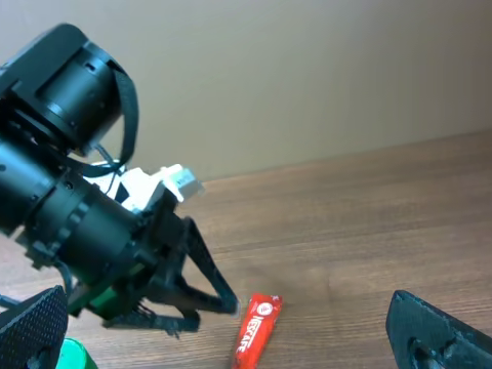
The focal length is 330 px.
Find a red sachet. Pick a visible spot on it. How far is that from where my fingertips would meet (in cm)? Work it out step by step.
Where the fingertips would meet: pixel (226, 305), depth ≈ 9.5 cm
Red sachet: pixel (265, 303), depth ≈ 32.6 cm
Forward = object depth - fingertip depth = 32.6 - 9.5 = 23.1 cm
Right of the fingertips ≈ 3.8 cm
Down from the fingertips ≈ 8.4 cm
Total distance = sqrt(forward^2 + right^2 + down^2) = sqrt(23.1^2 + 3.8^2 + 8.4^2) = 24.9 cm
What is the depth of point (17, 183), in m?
0.177
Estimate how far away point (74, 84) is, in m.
0.196
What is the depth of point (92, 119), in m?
0.204
